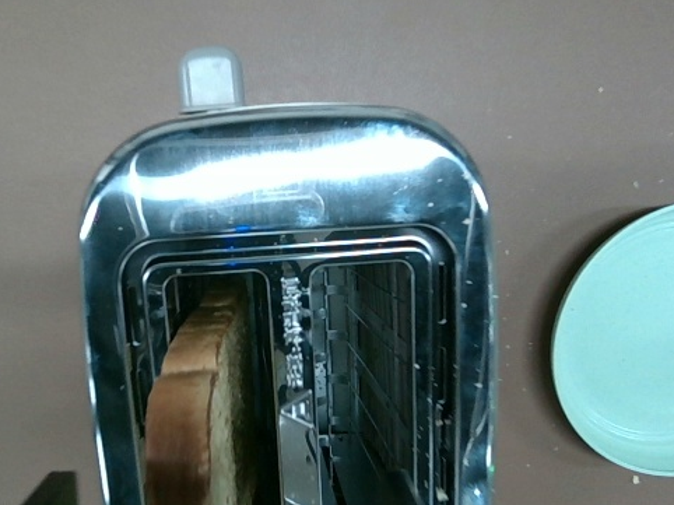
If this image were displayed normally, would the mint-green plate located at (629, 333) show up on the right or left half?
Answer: right
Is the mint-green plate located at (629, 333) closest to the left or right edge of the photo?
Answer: right
